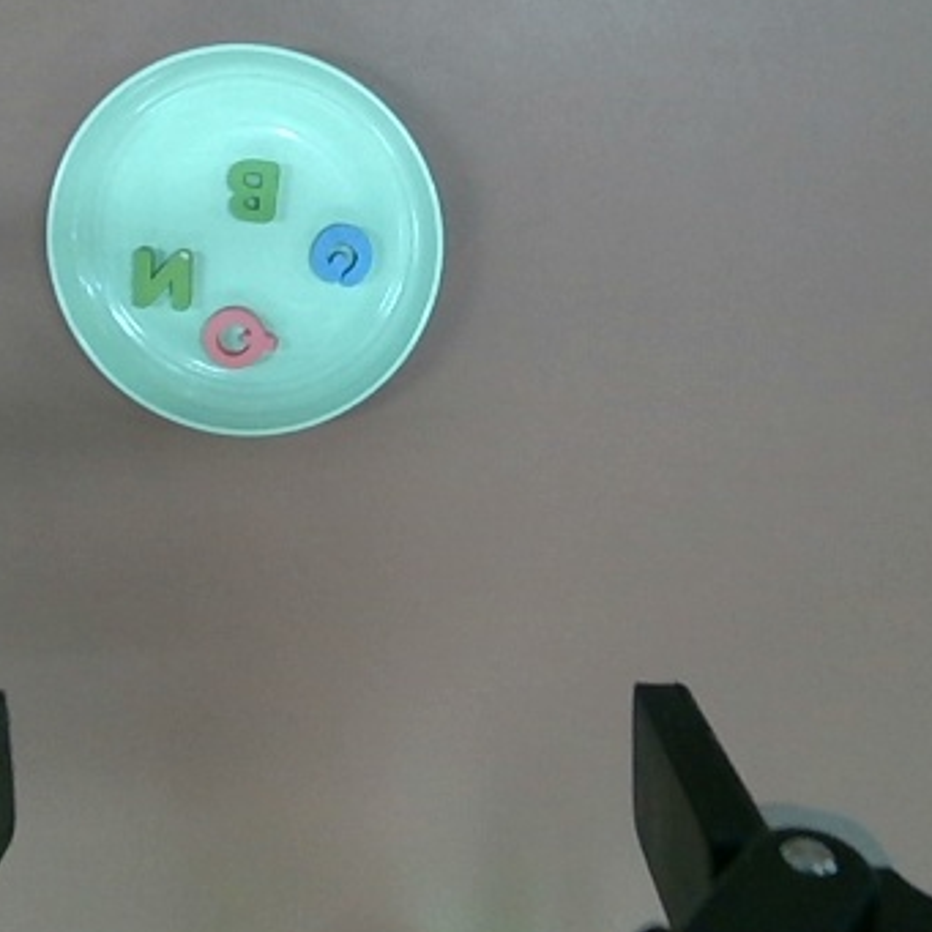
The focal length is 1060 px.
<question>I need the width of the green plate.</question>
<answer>Roughly 198 mm.</answer>
